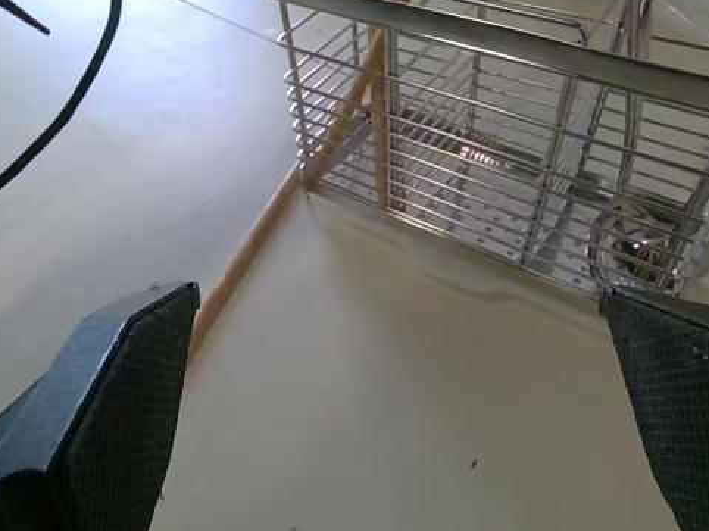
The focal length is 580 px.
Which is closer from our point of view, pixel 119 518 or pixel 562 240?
pixel 119 518

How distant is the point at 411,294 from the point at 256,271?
86 millimetres

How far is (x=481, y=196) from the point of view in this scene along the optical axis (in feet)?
1.133

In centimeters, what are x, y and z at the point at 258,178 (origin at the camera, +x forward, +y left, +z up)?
(37.3, 6.3, 5.6)

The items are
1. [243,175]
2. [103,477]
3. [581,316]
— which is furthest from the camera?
[243,175]

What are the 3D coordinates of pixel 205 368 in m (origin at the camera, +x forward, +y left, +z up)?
(0.280, 0.073, -0.051)

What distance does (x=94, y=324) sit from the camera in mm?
75

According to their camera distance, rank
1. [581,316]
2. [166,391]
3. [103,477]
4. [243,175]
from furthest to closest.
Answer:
[243,175]
[581,316]
[166,391]
[103,477]

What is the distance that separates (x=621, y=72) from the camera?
18.9 centimetres

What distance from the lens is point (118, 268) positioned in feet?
1.071

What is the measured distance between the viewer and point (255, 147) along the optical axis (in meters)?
0.395

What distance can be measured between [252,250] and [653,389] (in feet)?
0.868

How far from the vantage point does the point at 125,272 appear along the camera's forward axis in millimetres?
324

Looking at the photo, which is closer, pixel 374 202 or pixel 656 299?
pixel 656 299

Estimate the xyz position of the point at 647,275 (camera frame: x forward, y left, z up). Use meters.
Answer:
(0.284, -0.138, -0.005)

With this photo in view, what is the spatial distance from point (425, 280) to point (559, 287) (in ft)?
0.216

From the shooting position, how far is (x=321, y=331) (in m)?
0.293

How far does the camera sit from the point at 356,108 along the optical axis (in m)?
0.310

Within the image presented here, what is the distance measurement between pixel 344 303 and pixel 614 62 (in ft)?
0.551

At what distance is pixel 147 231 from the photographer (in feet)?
1.131

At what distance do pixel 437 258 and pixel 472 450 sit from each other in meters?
0.114

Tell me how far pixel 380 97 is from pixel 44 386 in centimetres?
26.8

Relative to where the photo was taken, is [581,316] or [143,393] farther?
[581,316]
